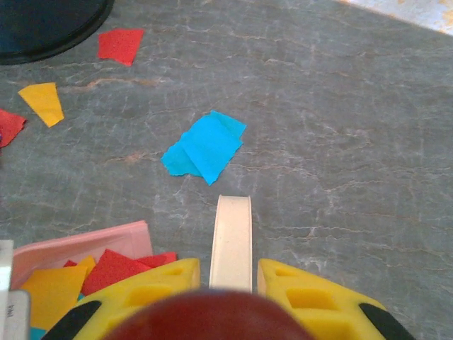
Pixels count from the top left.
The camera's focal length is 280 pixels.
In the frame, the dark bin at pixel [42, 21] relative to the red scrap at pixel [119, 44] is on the left.
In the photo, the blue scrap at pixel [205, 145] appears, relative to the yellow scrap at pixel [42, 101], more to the right.
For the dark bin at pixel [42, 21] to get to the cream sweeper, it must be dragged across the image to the right.
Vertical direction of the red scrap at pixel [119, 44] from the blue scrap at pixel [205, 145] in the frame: up
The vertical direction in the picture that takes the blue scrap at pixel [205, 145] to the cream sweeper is down.
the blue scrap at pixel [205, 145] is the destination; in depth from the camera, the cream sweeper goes farther
